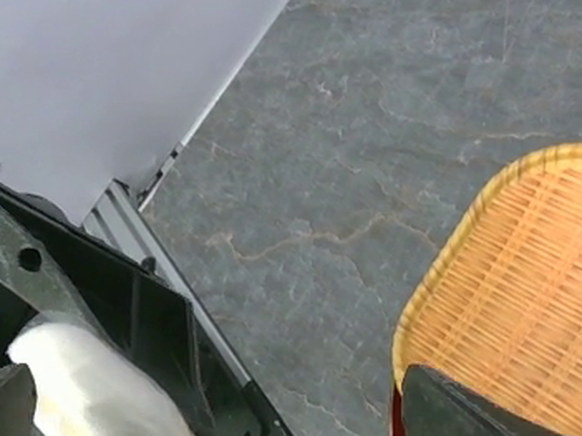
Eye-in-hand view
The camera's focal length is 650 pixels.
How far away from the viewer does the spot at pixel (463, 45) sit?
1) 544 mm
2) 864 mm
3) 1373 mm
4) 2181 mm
1)
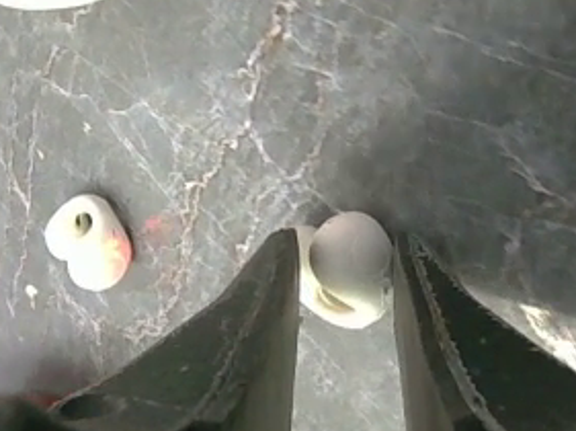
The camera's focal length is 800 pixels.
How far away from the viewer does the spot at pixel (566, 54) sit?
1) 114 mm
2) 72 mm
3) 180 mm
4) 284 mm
1)
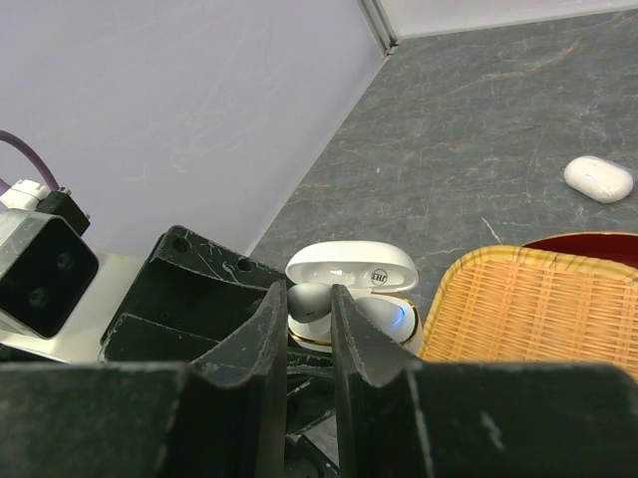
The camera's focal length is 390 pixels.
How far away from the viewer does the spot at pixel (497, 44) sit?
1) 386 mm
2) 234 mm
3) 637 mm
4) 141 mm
3)
